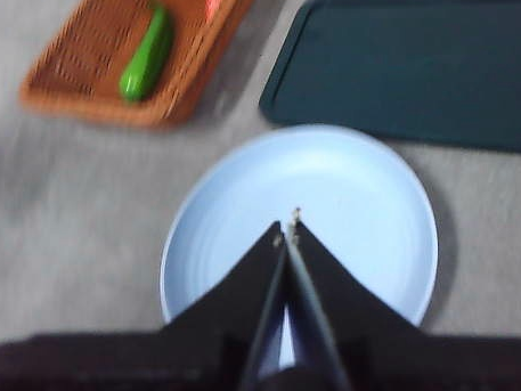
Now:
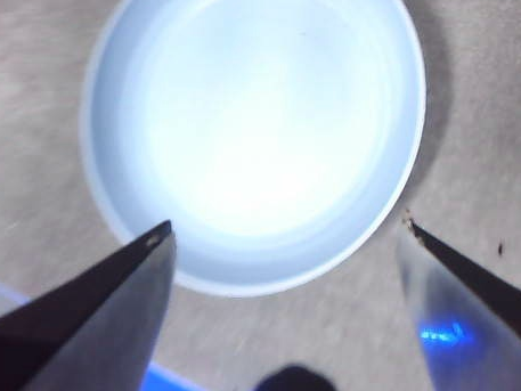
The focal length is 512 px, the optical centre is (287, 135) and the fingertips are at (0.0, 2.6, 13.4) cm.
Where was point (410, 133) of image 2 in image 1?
[428, 263]
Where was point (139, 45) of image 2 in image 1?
[210, 211]
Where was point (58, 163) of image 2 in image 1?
[126, 307]
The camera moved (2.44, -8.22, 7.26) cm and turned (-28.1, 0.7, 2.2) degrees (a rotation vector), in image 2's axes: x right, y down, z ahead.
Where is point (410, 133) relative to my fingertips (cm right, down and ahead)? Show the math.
In image 1: (428, 263)
Lens distortion: small
With the camera's turn undone = (428, 263) rotated by (28.1, -0.7, -2.2) degrees = (421, 1)
Shift in y = 1 - 133 = -132 px
Pixels from centre = 1 - 135 = -134 px
Depth = (focal length * move down - pixels from centre * move ahead) / shift = (512 * (-8.22) - (-134) * 7.26) / (-132) = (-4208.64 - (-972.84)) / (-132) = -3235.8 / (-132) = 24.5 cm
Right of the camera = (x - centre x) * depth / focal length = (410 - 287) * 24.5 / 512 = 5.9 cm
Down from the camera = (y - centre y) * depth / focal length = (133 - 135) * 24.5 / 512 = -0.1 cm
From the fingertips = (right, down, depth) - fingertips = (5.9, -0.1, 24.5) - (0.0, 2.6, 13.4) = (5.9, -2.7, 11.1) cm
If I closed now, would that point be between the fingertips? no
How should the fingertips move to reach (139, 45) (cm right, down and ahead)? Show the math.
In image 1: (210, 211)
Lens distortion: small
With the camera's turn undone = (210, 211) rotated by (28.1, -0.7, -2.2) degrees = (198, -45)
Shift in y = -45 - 45 = -90 px
Pixels from centre = -45 - 135 = -180 px
Depth = (focal length * move down - pixels from centre * move ahead) / shift = (512 * (-8.22) - (-180) * 7.26) / (-90) = (-4208.64 - (-1306.8)) / (-90) = -2901.84 / (-90) = 32.2 cm
Right of the camera = (x - centre x) * depth / focal length = (139 - 287) * 32.2 / 512 = -9.3 cm
Down from the camera = (y - centre y) * depth / focal length = (45 - 135) * 32.2 / 512 = -5.7 cm
From the fingertips = (right, down, depth) - fingertips = (-9.3, -5.7, 32.2) - (0.0, 2.6, 13.4) = (-9.3, -8.3, 18.8) cm
If I closed now, would that point be between the fingertips? no
